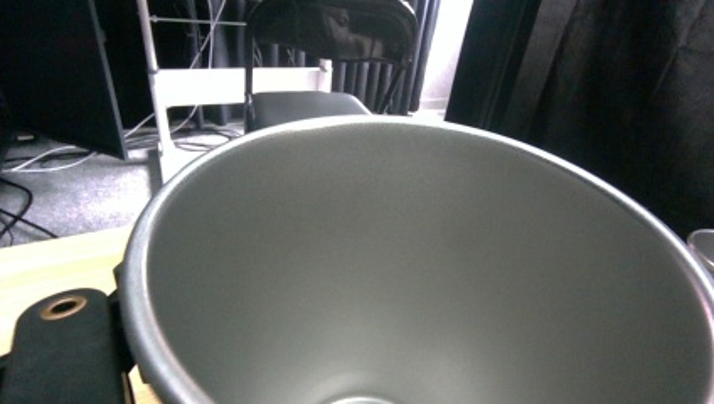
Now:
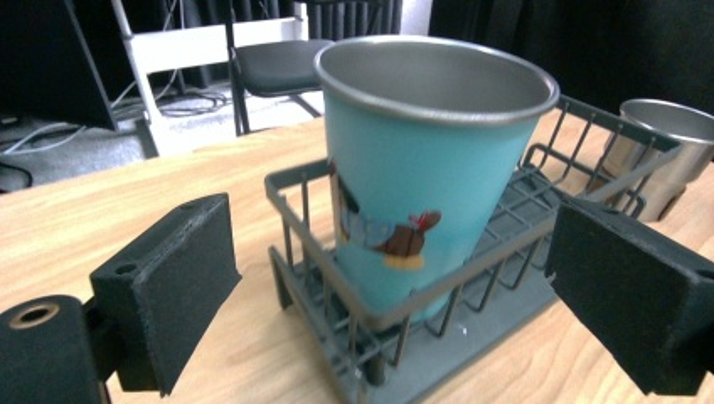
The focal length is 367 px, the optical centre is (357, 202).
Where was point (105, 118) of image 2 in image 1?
[116, 147]
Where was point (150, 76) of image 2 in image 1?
[170, 110]
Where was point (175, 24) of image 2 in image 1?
[203, 63]
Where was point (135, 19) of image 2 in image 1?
[164, 55]
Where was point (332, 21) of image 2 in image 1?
[356, 77]
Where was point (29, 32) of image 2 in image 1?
[59, 59]
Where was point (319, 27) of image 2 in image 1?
[342, 79]
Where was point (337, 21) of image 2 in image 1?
[361, 77]
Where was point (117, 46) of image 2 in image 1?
[141, 78]
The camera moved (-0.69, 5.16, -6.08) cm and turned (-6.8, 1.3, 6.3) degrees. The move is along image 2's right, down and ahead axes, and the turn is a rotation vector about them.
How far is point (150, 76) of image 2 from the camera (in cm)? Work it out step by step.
In image 1: (170, 110)
Lens distortion: small
With the camera's turn undone = (170, 110) rotated by (6.8, -1.3, -6.3) degrees = (141, 84)
Disparity in x = 141 − 150 = -9 px, too small to triangulate
Depth by eye ≈ 178.8 cm
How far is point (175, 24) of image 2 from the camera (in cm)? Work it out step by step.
In image 1: (203, 63)
Lens distortion: small
With the camera's turn undone = (203, 63) rotated by (6.8, -1.3, -6.3) degrees = (167, 29)
Disparity in x = 167 − 175 = -8 px, too small to triangulate
Depth by eye ≈ 171.0 cm
